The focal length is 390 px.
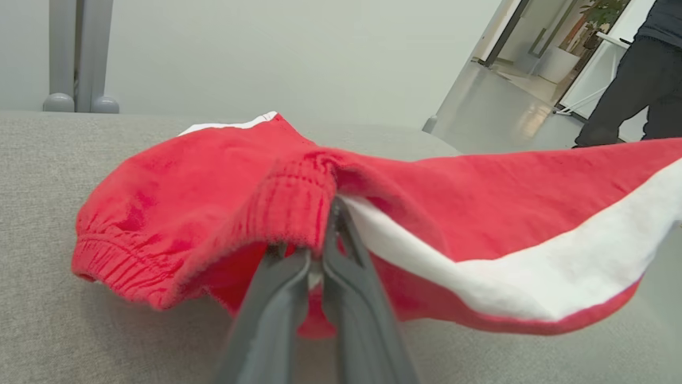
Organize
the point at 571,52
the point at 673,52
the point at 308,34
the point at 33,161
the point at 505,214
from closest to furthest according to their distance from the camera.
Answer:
the point at 505,214, the point at 33,161, the point at 308,34, the point at 673,52, the point at 571,52

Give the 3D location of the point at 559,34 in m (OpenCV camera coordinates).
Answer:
(2.519, -1.818, 4.622)

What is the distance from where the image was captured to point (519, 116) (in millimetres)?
3201

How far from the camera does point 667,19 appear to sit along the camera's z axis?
1.705 metres

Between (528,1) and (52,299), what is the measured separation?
4.860 m

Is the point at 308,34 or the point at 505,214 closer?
the point at 505,214

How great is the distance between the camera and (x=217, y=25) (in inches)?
25.20

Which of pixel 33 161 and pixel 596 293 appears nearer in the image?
pixel 596 293

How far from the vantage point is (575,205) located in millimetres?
203

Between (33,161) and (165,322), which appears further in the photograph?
(33,161)

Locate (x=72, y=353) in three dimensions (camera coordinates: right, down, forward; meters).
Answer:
(-0.128, 0.077, 0.171)

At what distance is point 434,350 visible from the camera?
0.276m

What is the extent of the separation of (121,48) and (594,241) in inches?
25.43

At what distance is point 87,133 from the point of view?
0.311m

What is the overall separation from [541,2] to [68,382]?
5098 millimetres

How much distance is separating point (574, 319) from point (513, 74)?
483.8 cm

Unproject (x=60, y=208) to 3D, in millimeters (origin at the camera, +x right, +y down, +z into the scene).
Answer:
(-180, 11, 231)

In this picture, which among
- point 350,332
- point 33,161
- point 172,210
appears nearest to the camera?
point 350,332

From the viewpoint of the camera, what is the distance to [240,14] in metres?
0.654

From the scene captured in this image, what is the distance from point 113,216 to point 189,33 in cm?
52.6

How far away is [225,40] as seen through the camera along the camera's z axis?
66.7 cm

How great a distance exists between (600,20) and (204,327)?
5.532 metres

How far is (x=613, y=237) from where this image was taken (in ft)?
0.615
